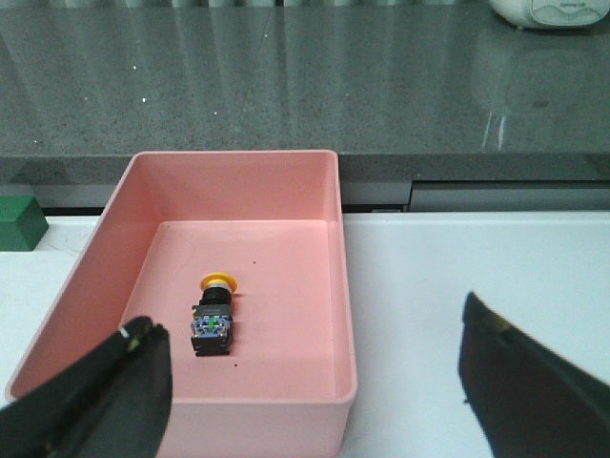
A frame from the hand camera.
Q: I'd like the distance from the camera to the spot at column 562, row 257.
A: About 55.5 cm.
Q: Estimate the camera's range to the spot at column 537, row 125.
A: About 61.6 cm.
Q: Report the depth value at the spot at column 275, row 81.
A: About 73.9 cm.
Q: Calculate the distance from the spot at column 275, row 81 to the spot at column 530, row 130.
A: About 37.3 cm.
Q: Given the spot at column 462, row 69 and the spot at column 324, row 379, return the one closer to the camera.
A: The spot at column 324, row 379.
